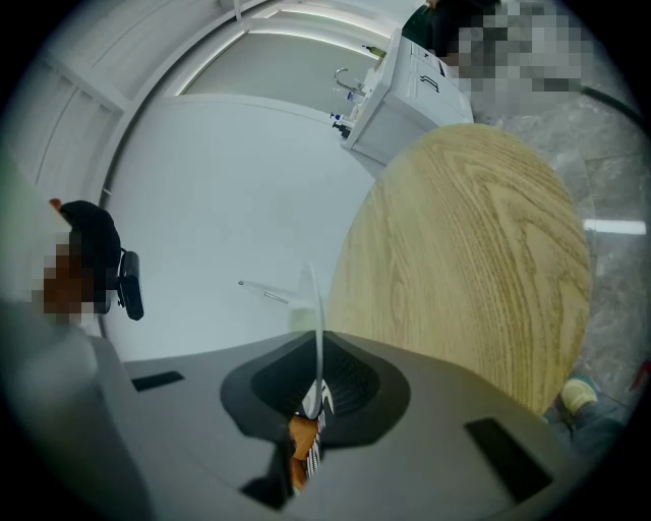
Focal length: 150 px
[request] How much is the distance from the point at (267, 290) to the point at (239, 212)? (Unit: centimeters) Answer in JSON.
[reply] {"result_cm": 51.0}
[request] Find the distance between the point at (298, 239) and the point at (278, 237). (Unit: centimeters) Answer in JSON.
[reply] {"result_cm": 12.3}
[request] depth of the point at (311, 173)
(Unit: centimeters) Answer in JSON.
[reply] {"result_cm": 88.7}
[request] Can you estimate how far the point at (226, 152) is from the point at (359, 145)? (Unit: centimeters) Answer in JSON.
[reply] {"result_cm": 87.1}
[request] Say the depth of the point at (298, 239). (Unit: centimeters) Answer in JSON.
[reply] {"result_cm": 91.6}
[request] Is the point at (239, 212) less than 200 centimetres out from the lens? Answer in JSON.
[reply] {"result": true}
